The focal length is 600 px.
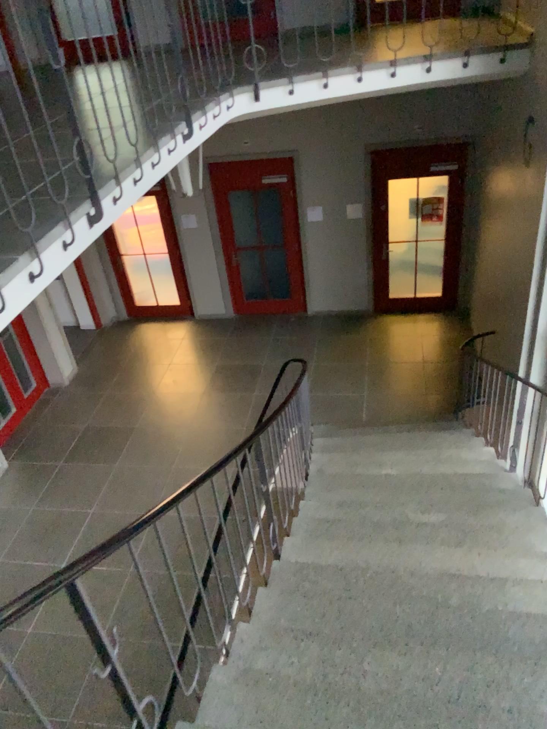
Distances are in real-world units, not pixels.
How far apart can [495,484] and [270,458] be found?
77.1 inches

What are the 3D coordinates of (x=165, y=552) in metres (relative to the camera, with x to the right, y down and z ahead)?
(-0.34, 0.61, 1.89)

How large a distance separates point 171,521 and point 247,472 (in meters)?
0.96

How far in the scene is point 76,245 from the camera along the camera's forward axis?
2736mm

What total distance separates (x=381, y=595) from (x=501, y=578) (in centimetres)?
63

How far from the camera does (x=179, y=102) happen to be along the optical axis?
3818 mm

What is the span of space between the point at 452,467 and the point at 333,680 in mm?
2934

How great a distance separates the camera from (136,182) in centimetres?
345

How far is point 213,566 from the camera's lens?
7.69ft

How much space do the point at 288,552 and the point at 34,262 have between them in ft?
6.61

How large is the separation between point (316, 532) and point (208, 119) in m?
2.88

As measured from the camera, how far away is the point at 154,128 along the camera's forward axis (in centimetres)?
351

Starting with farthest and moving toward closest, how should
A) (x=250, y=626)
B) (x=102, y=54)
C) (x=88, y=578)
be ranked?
(x=102, y=54) > (x=250, y=626) > (x=88, y=578)

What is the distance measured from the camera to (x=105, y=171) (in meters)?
3.10

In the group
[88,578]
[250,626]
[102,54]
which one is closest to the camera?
[88,578]

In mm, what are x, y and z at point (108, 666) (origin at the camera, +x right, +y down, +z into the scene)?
(-425, 803, 1560)

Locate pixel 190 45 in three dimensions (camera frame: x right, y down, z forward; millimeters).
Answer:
(-531, -2030, 3926)

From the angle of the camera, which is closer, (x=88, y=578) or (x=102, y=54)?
(x=88, y=578)

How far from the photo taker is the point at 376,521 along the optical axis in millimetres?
3824

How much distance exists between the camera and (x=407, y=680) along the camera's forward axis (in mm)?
2254

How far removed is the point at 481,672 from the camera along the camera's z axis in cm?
233
